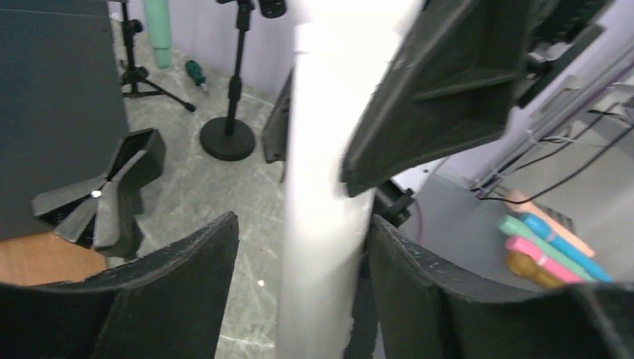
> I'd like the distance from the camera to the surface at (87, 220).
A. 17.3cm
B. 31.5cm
A
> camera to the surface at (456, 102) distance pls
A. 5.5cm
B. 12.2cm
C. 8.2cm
B
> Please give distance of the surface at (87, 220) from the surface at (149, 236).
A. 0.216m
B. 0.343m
B
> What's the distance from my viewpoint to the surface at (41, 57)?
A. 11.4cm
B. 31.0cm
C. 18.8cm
B
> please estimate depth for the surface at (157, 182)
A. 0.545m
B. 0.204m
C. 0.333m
A
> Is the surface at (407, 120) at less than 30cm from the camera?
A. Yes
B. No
A
